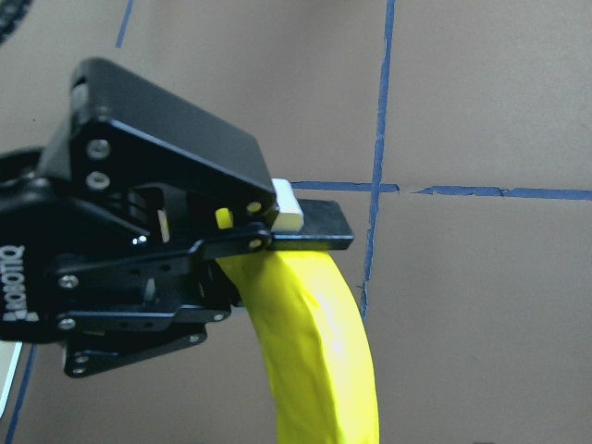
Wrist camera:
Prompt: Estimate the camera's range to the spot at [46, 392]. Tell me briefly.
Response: The spot at [46, 392] is at a depth of 50.6 centimetres.

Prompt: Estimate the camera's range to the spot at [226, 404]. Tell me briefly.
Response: The spot at [226, 404] is at a depth of 44.6 centimetres.

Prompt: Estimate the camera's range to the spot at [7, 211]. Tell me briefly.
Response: The spot at [7, 211] is at a depth of 11.7 centimetres.

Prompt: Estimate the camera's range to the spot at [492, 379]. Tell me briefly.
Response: The spot at [492, 379] is at a depth of 38.9 centimetres.

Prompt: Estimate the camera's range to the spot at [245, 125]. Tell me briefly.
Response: The spot at [245, 125] is at a depth of 53.6 centimetres.

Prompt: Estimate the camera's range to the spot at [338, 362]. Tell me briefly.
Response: The spot at [338, 362] is at a depth of 13.6 centimetres.

